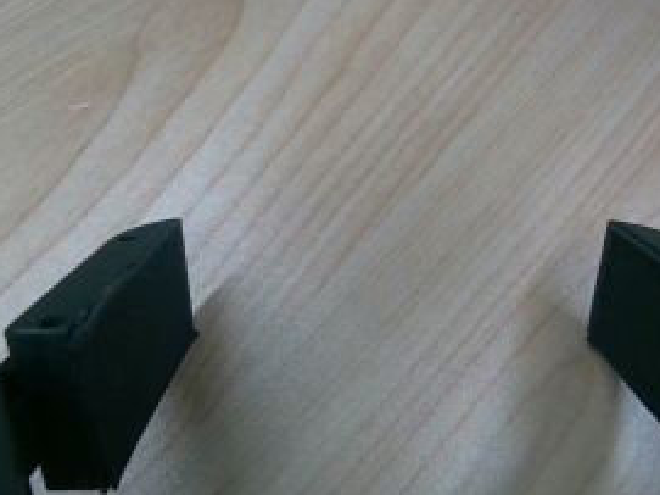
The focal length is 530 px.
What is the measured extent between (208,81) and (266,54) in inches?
0.65

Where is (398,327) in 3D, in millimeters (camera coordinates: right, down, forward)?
(13, 16, 102)

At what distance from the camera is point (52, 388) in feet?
0.204

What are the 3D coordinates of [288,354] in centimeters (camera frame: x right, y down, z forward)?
(-0.8, 2.0, 10.1)

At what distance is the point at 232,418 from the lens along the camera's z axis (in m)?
0.096

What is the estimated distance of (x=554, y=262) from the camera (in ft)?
0.352

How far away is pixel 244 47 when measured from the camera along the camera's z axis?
0.136 meters

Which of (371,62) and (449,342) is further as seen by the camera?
(371,62)

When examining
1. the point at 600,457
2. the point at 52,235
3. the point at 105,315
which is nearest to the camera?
the point at 105,315

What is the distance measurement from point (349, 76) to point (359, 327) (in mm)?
64

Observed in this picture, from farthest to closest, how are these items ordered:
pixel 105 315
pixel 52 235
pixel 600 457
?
1. pixel 52 235
2. pixel 600 457
3. pixel 105 315

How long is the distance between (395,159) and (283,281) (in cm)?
3.8

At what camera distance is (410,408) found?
0.096 meters

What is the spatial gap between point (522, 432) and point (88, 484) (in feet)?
0.229

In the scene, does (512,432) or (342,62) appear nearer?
(512,432)

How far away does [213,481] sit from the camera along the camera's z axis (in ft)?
0.300

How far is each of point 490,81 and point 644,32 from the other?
0.046 m

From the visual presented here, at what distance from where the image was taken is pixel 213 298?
0.349 feet

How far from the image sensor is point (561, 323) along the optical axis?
0.333 feet

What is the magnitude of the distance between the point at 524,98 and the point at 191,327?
3.68 inches

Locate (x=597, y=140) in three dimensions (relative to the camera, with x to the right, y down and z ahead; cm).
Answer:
(6.3, -2.5, 12.0)

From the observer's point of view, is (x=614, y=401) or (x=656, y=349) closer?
(x=656, y=349)

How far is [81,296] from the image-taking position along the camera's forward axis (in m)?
0.067
